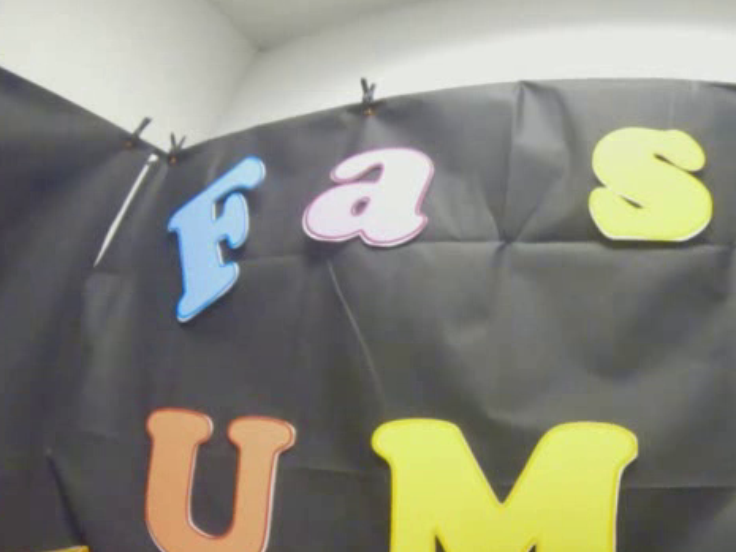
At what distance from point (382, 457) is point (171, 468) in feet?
1.393

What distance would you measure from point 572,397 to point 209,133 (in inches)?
52.24

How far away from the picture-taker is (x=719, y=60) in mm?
825

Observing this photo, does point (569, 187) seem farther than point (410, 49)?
No

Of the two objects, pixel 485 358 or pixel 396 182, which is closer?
pixel 485 358

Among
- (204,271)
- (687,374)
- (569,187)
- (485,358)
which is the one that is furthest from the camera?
(204,271)

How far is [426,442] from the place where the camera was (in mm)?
663

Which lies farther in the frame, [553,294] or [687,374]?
[553,294]

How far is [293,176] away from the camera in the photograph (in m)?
1.083

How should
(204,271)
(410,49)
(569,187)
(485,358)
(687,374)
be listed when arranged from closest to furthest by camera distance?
(687,374), (485,358), (569,187), (204,271), (410,49)

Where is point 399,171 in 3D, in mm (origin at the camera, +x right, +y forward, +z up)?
(47, 948, 219)

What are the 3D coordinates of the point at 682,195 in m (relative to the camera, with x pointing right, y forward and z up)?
(0.467, 0.711, 0.175)

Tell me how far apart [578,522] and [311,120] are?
3.447 feet

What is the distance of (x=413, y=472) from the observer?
64.9cm

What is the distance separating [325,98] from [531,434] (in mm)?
986

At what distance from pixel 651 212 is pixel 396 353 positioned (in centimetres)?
45.6

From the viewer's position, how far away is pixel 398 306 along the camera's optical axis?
2.602ft

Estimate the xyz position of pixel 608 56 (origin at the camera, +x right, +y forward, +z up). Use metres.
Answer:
(0.432, 0.936, 0.562)

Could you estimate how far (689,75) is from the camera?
0.833 m

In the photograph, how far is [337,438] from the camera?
72.9 cm

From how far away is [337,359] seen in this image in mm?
795

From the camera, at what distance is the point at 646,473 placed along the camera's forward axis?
523 millimetres

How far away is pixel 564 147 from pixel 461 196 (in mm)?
201
